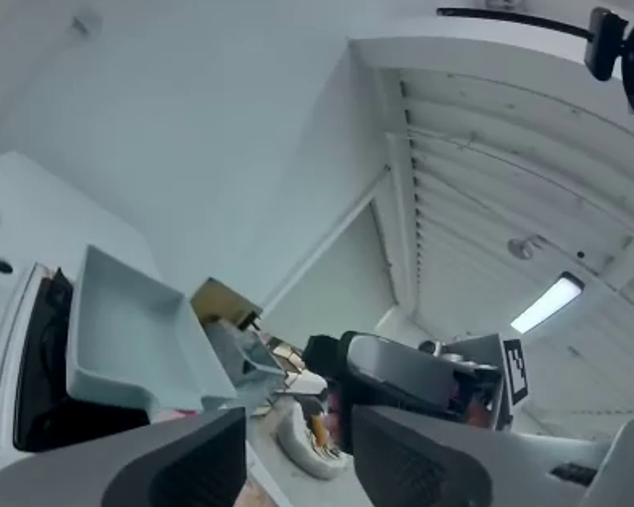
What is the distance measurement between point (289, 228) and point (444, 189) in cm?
155.3

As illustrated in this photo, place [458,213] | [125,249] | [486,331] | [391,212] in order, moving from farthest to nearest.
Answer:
1. [486,331]
2. [391,212]
3. [458,213]
4. [125,249]

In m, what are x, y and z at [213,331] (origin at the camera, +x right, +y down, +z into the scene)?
(-0.680, 0.508, 1.461)

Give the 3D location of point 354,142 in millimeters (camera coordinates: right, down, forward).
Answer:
(283, -839, 1789)

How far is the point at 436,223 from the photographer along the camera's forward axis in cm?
270.2

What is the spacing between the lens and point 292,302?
2.55 meters

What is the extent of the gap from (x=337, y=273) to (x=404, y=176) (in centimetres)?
130.2

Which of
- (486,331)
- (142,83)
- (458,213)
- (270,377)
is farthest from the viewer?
(486,331)

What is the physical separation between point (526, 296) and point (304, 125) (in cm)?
280.6

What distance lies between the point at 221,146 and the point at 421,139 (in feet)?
5.37

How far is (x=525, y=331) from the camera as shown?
6.591 feet

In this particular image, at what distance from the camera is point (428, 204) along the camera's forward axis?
100.74 inches

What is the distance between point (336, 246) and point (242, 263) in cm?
124.1

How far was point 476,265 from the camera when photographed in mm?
2628

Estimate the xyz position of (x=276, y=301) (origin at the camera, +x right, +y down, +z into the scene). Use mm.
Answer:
(-331, 389, 1947)

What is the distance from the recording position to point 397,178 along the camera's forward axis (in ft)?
7.39

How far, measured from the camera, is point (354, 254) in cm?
292.1

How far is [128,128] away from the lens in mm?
822

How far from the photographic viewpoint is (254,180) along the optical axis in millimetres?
1371

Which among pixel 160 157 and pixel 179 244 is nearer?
pixel 160 157

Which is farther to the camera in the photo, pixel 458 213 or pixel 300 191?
pixel 458 213

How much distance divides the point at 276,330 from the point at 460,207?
7.571ft

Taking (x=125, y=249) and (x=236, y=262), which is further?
(x=236, y=262)
